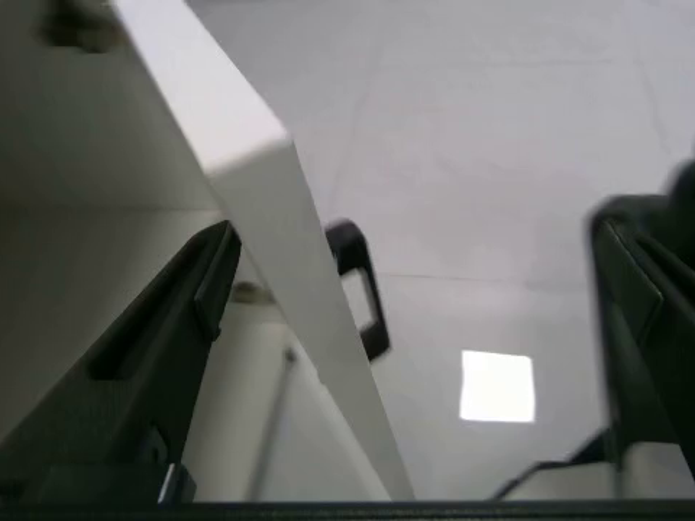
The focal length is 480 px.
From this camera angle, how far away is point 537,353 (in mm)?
726

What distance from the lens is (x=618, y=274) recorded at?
0.109 m

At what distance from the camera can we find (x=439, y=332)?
2.589 feet

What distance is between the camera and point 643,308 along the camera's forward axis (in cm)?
9.8

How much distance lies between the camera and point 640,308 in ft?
0.326

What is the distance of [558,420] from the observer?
66.5 cm
